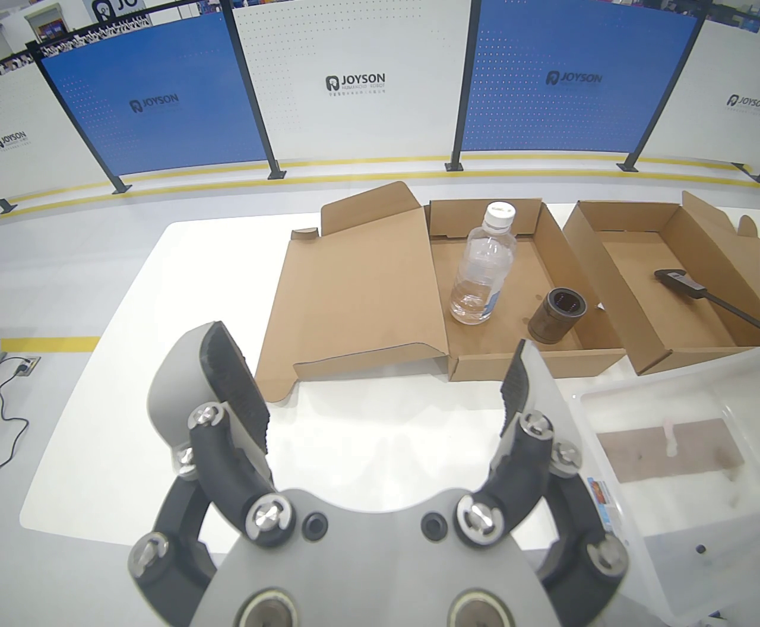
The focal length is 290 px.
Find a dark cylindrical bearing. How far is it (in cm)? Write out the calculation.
Pixel: (563, 306)
Edges: (541, 302), (570, 328)
Apparent size = √((570 - 541)² + (328 - 302)²) = 39 px
Real size ≈ 4.9 cm
Distance from the camera = focal length · real size / apparent size = 290 · 4.9 / 39 = 36.4 cm
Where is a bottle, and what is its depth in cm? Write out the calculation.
Pixel: (489, 253)
Edges: (463, 256), (509, 270)
Apparent size = √((509 - 463)² + (270 - 256)²) = 48 px
Real size ≈ 5.7 cm
Distance from the camera = focal length · real size / apparent size = 290 · 5.7 / 48 = 34.4 cm
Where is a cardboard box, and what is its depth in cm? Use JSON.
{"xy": [618, 242], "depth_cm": 52.5}
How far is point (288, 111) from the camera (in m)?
2.020
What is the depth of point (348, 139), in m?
2.186
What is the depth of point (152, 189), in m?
2.320
